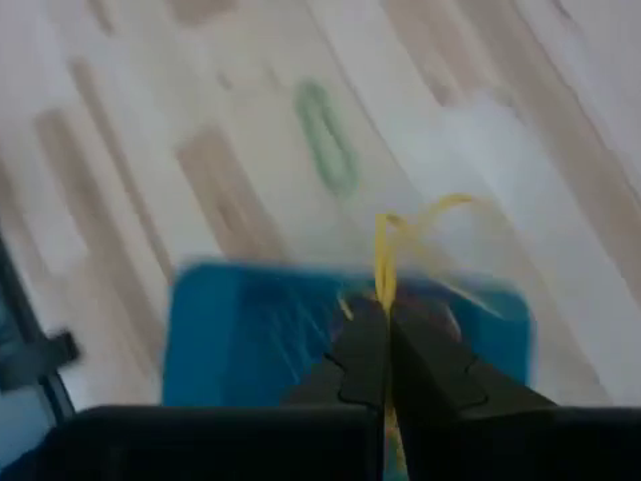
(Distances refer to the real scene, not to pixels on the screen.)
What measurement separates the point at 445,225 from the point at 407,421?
210 millimetres

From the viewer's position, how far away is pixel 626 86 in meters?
0.27

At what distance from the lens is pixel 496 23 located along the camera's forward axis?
28.6cm

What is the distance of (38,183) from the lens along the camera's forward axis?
1.066ft

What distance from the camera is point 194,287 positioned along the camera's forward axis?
0.24 m

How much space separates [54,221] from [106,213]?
0.131 feet

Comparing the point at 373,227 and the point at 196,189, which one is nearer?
the point at 373,227

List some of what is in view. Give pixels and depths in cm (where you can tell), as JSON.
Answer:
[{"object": "yellow band", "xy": [403, 234]}, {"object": "teal bin", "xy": [237, 340], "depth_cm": 28.8}]

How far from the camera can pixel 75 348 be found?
30.7 centimetres

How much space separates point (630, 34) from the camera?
27.2cm

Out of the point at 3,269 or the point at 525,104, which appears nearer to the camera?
the point at 525,104

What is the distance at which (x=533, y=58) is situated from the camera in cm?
28.0

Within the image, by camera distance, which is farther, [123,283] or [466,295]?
[123,283]

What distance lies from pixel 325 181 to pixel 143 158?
0.13 m

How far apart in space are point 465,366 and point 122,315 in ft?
0.94

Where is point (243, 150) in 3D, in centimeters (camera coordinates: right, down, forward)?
(-5.3, -6.2, 30.4)

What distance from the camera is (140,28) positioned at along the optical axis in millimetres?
326

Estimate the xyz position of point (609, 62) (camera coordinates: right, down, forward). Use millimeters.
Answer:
(189, -117, 272)
